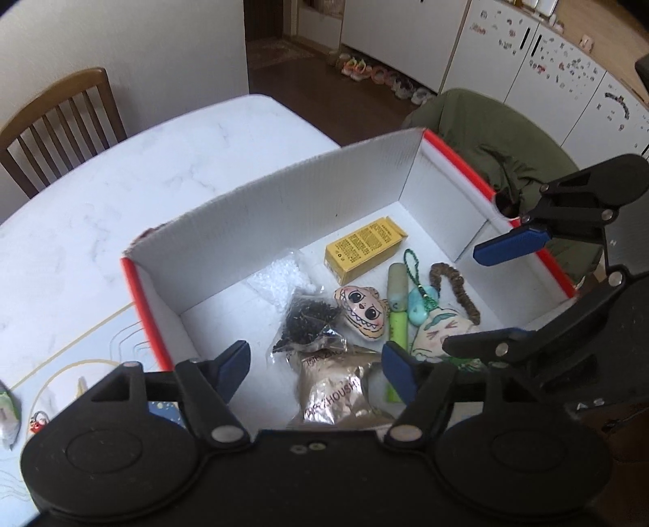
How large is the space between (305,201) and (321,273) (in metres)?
0.075

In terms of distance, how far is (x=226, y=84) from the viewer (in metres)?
1.039

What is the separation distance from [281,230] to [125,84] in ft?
3.406

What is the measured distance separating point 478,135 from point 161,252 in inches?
24.25

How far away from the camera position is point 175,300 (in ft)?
0.798

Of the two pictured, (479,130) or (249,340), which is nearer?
(249,340)

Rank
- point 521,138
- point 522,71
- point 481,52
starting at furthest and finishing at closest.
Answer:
point 481,52 → point 522,71 → point 521,138

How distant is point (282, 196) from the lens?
23.0 centimetres

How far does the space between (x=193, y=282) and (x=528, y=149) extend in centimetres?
62.2

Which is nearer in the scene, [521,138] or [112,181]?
[112,181]

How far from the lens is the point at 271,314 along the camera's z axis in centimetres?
27.3

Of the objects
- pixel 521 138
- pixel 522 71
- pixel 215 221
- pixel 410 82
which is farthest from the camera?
pixel 410 82

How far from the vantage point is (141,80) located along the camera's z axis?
0.780 meters

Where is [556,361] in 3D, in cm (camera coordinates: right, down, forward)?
(9.4, 3.3, 8.9)

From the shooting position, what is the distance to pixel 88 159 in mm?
782

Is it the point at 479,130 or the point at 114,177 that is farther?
the point at 479,130

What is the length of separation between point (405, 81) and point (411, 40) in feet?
1.148

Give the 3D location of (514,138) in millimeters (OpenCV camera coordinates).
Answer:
(394, -281, 470)

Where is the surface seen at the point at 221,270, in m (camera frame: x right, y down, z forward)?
(-0.085, -0.006, 0.255)

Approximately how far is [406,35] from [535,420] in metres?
2.204

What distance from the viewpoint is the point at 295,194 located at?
238 mm

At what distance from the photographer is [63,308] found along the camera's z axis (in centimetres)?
25.3

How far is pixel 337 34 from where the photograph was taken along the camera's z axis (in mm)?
1897
